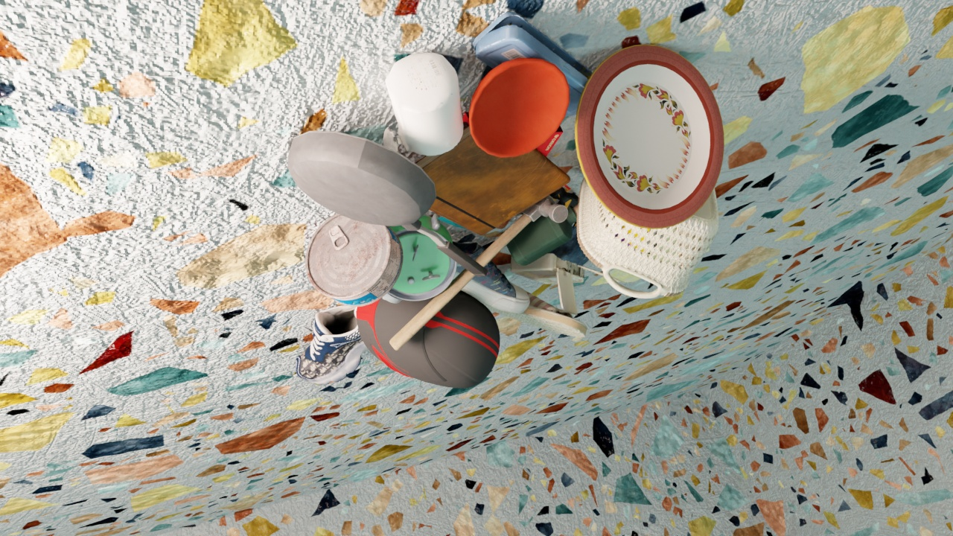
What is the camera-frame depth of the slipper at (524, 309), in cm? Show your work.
Edge pixels: (464, 286), (587, 329)
Actual span parallel to the image plane ~ 24.5 cm
Span in the image = sqrt((587 - 464)**2 + (329 - 286)**2) = 130 px
Focal length ~ 680 px
Depth = focal length * actual span / span in the image = 680 * 24.5 / 130 = 128.2 cm
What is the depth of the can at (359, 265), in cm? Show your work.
Edge pixels: (305, 260), (402, 260)
Actual span parallel to the image plane ~ 13.4 cm
Span in the image = 402 - 305 = 97 px
Depth = focal length * actual span / span in the image = 680 * 13.4 / 97 = 93.9 cm
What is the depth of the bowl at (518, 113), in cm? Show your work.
Edge pixels: (469, 108), (568, 108)
Actual span parallel to the image plane ~ 11.1 cm
Span in the image = 568 - 469 = 99 px
Depth = focal length * actual span / span in the image = 680 * 11.1 / 99 = 76.2 cm
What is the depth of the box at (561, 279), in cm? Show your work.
Edge pixels: (510, 256), (601, 274)
Actual span parallel to the image plane ~ 17.2 cm
Span in the image = sqrt((601 - 510)**2 + (274 - 256)**2) = 93 px
Depth = focal length * actual span / span in the image = 680 * 17.2 / 93 = 125.8 cm
